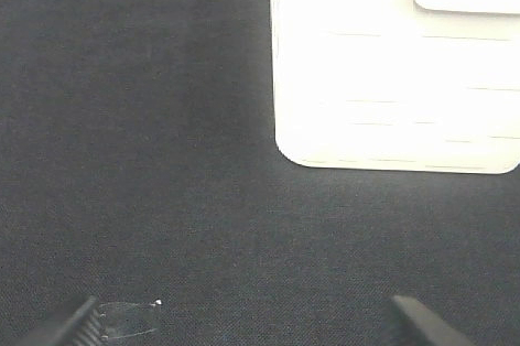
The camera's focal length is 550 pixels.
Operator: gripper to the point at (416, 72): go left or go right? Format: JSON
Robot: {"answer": "right"}
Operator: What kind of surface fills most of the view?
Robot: A dark, fabric-like woven surface
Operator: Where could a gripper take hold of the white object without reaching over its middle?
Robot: By its exposed lower edge
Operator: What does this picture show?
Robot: A bright white object with rounded corners and faint lines sits at the upper right on a dark woven surface, with dark gripper fingertips at the bottom edge.
